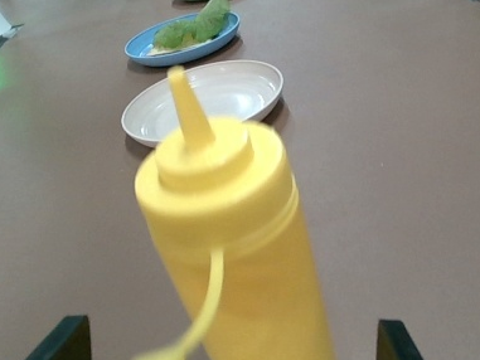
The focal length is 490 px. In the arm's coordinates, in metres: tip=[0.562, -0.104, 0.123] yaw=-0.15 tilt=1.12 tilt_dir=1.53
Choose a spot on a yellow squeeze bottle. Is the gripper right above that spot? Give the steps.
Yellow squeeze bottle: pixel (214, 188)
Spot straight below the gripper: below the image
Offset right in the image ≈ 0.002 m
Offset up in the image ≈ 0.025 m
Image right, in the arm's axes = (cos(yaw), sin(yaw)) = (cos(-0.15), sin(-0.15)) = (0.989, -0.149)
Image up, in the arm's axes = (-sin(yaw), cos(yaw)) = (0.149, 0.989)
Move = offset right · image right + offset up · image up = 0.002 · (0.989, -0.149) + 0.025 · (0.149, 0.989) = (0.006, 0.024) m
Goal = tip + move = (0.562, -0.104) + (0.006, 0.024) = (0.568, -0.080) m
Length of the move = √(0.006² + 0.024²) = 0.025 m
Lined up (within 0.02 m)? 0.025 ≥ 0.02, so no
